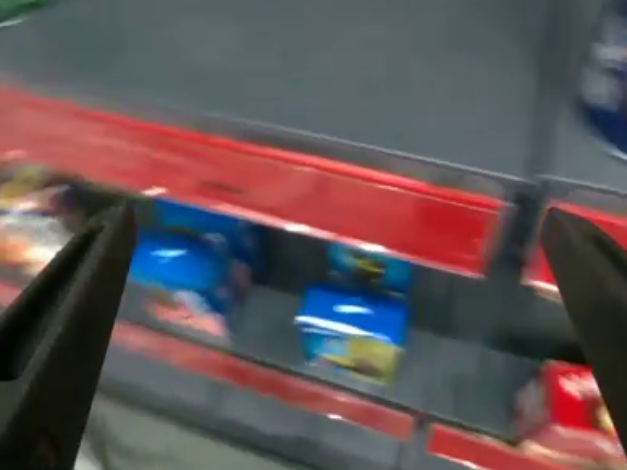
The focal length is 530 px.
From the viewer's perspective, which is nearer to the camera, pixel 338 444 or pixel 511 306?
pixel 511 306

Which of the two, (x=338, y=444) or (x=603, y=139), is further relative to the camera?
(x=338, y=444)

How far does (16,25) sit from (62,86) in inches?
2.71

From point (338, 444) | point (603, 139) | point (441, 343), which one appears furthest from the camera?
point (338, 444)

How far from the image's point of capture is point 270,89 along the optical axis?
0.860 ft

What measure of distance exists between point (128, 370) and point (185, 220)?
613 millimetres

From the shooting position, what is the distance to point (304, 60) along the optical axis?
0.271 m

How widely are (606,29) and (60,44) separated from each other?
0.271m

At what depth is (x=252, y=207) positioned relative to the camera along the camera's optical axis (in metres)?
0.265

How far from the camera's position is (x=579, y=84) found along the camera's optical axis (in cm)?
24.7

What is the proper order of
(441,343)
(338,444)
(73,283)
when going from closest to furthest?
(73,283) < (441,343) < (338,444)

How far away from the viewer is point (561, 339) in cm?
61.9

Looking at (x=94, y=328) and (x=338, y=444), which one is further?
(x=338, y=444)

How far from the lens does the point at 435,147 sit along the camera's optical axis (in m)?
0.236

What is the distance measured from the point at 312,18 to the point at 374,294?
1.007 ft

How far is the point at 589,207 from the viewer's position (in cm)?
21.4

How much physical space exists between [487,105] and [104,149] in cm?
19.4

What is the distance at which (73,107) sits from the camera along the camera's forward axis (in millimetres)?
269

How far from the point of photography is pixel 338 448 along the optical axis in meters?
0.978

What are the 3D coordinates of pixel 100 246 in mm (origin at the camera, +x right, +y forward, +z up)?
(-42, 103, -2)

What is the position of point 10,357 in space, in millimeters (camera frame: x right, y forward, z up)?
(-48, 83, -20)

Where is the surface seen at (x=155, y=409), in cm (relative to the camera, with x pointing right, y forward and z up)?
(-33.8, 112.0, -37.5)

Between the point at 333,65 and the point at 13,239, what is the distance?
0.524 metres
